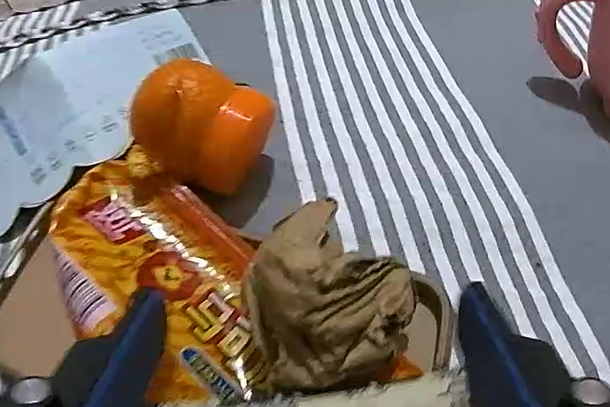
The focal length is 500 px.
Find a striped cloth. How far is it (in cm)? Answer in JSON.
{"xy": [358, 104], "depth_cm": 22.6}
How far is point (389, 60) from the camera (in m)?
0.250
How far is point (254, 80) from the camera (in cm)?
23.6
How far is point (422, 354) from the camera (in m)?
0.138
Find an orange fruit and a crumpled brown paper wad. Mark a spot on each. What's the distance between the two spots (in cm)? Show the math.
Orange fruit: at (199, 121), depth: about 16.3 cm
Crumpled brown paper wad: at (334, 306), depth: about 10.7 cm
Difference in the image plane: about 6.2 cm
Depth difference = 16.3 - 10.7 = 5.6 cm
Total distance = sqrt(difference in the image plane^2 + depth difference^2) = sqrt(6.2^2 + 5.6^2) = 8.4 cm
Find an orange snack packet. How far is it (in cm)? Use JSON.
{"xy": [156, 257], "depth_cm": 15.3}
